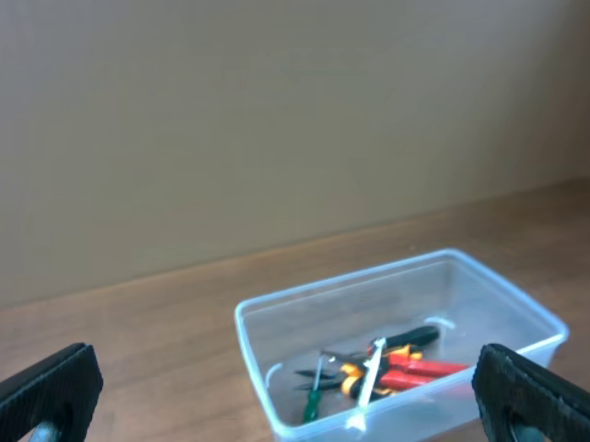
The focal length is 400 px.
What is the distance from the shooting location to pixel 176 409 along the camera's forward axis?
452 mm

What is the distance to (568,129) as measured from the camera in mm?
893

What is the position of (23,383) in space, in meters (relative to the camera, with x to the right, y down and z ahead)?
(-0.049, 0.029, 0.070)

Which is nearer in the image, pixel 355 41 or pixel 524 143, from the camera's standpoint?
pixel 355 41

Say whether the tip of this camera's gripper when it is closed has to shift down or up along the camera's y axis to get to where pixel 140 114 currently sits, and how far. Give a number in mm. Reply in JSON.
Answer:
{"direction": "up", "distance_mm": 194}

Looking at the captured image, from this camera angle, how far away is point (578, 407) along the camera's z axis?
6.4 centimetres

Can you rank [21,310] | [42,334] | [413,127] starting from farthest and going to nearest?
[413,127] > [21,310] > [42,334]

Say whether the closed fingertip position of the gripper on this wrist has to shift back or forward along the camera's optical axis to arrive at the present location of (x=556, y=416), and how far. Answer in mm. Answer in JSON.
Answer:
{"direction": "back", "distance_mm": 28}

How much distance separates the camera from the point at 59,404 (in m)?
0.079

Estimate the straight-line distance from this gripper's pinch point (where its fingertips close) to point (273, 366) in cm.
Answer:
42.8

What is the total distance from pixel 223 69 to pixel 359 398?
1.611ft

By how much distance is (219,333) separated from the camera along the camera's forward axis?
1.847 feet

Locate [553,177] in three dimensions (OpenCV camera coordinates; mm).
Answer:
(608, -103, 938)

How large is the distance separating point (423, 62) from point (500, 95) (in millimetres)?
203

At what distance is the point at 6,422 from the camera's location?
0.213 feet

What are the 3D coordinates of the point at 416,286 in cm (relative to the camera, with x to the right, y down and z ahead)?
(16.2, 8.8, 53.7)

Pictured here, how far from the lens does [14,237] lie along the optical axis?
60.7 centimetres

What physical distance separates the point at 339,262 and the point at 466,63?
43.6cm

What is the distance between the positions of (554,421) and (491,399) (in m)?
0.021

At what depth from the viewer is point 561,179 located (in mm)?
950

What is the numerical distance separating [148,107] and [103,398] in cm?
40.2

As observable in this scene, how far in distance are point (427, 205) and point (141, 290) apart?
585mm

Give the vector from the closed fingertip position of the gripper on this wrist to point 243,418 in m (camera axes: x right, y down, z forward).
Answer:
(-0.054, 0.184, 0.342)

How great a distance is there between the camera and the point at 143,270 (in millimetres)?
698

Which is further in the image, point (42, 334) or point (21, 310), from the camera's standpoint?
point (21, 310)

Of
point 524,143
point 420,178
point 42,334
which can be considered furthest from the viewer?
point 524,143
